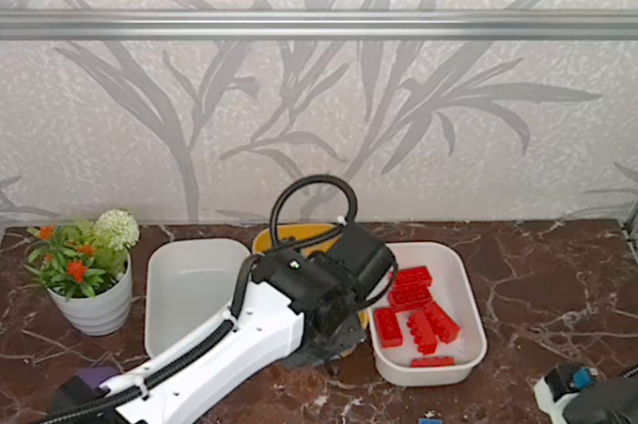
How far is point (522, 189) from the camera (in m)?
1.23
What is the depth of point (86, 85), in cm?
105.8
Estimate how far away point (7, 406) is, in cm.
100.1
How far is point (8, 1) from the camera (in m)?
0.95
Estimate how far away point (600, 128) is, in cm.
112.7
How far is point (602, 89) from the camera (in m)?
1.07
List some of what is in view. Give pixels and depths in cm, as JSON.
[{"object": "potted plant white pot", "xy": [85, 265], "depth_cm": 97.6}]
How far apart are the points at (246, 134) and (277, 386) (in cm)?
41.2
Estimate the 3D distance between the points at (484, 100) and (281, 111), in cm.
31.9
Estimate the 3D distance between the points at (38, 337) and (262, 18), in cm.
58.9
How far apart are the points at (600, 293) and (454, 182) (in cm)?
30.4
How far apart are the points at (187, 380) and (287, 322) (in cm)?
10.5
